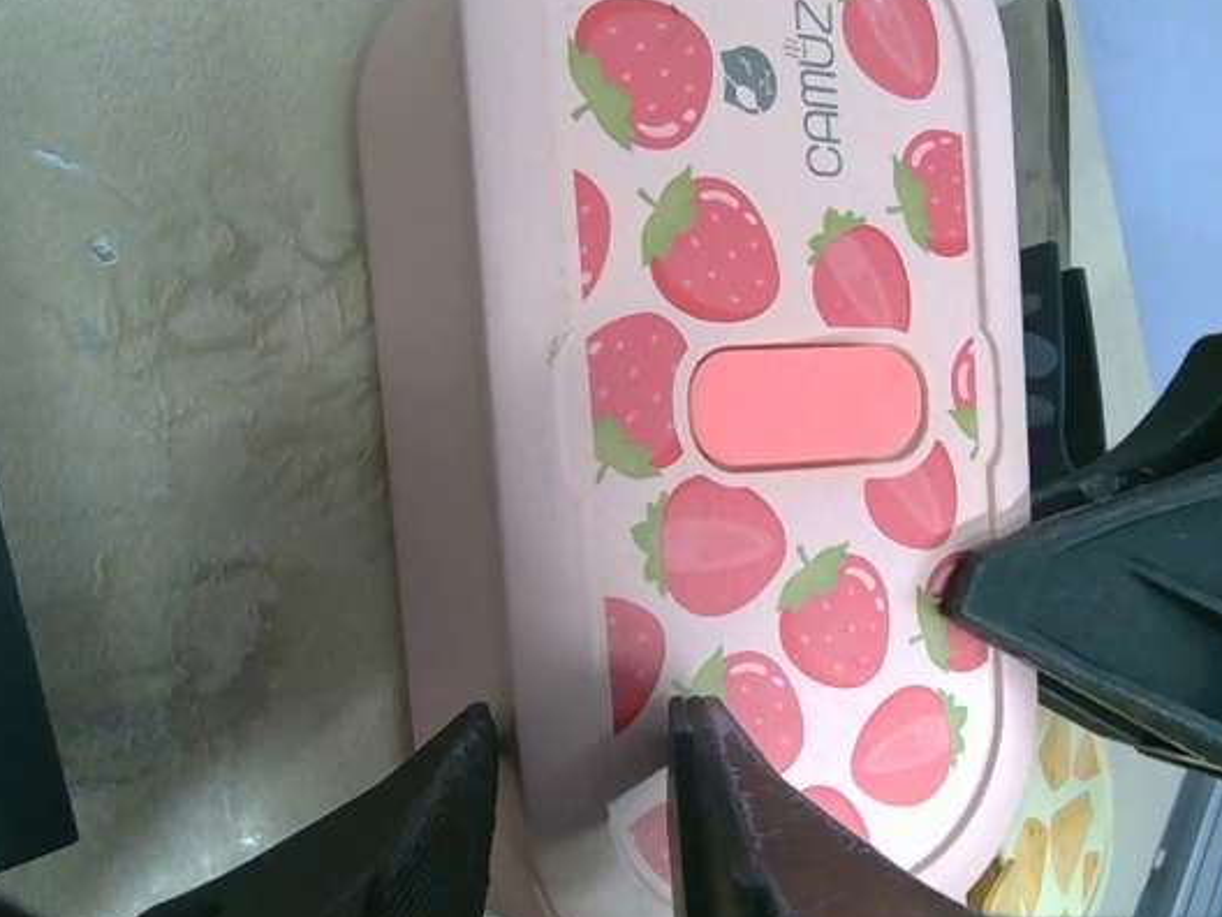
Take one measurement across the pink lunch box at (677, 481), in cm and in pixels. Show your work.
Physical size ≈ 11.5 cm
Edge pixels: (391, 495), (1027, 466)
Apparent size = √((1027 − 391)² + (495 − 466)²) = 637 px
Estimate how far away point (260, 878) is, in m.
0.081
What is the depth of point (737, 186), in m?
0.156
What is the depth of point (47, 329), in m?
0.141
